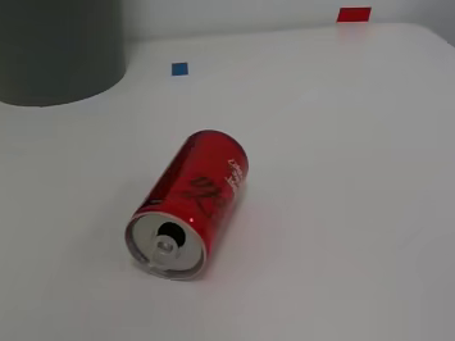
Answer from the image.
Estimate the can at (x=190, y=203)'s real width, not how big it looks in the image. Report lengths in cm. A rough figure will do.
About 5 cm.
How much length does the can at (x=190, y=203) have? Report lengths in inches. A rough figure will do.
About 4 in.
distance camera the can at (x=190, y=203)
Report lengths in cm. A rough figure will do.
About 30 cm.
